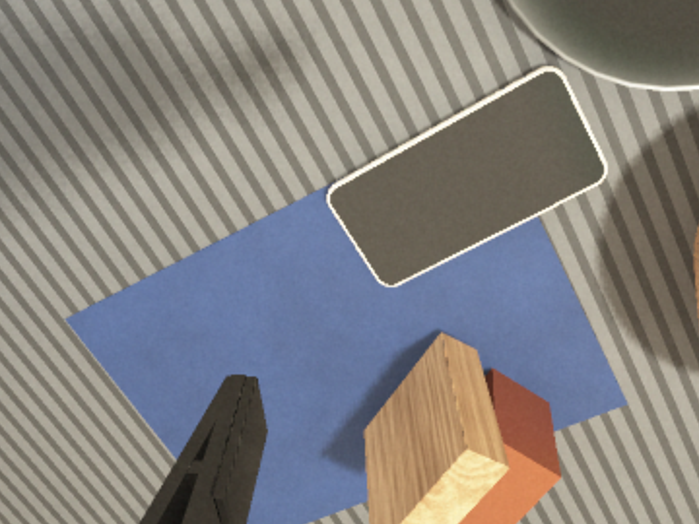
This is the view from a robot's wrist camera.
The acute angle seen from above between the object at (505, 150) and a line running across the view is 32°.
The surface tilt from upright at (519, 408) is 0°.
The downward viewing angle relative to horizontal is 65°.
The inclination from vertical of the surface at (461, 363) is 0°.
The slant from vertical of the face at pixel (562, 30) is 68°.
